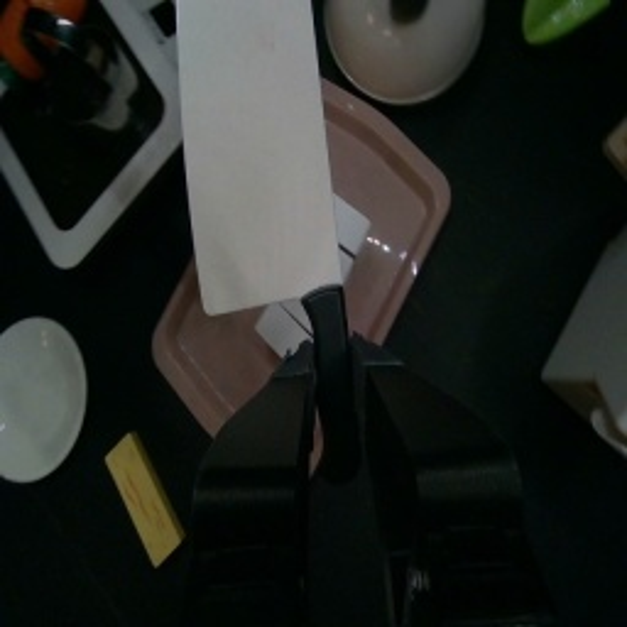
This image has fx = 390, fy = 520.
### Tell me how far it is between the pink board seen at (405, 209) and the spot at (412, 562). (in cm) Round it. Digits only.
27

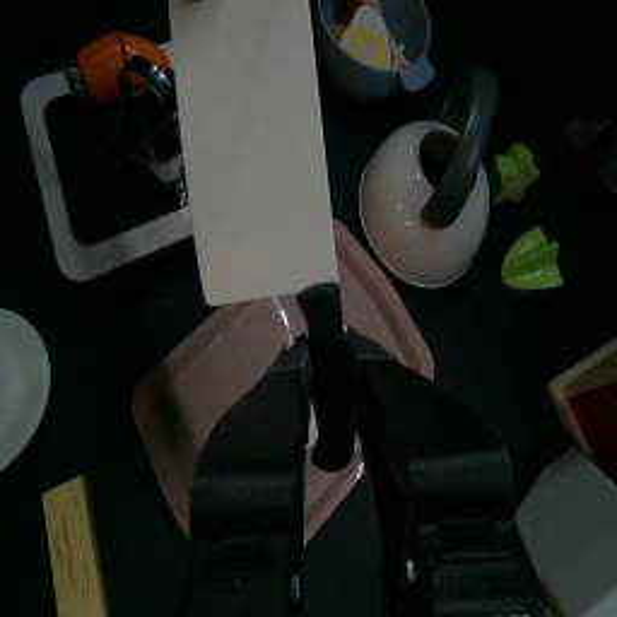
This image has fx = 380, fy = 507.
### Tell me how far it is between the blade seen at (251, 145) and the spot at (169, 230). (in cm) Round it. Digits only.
23

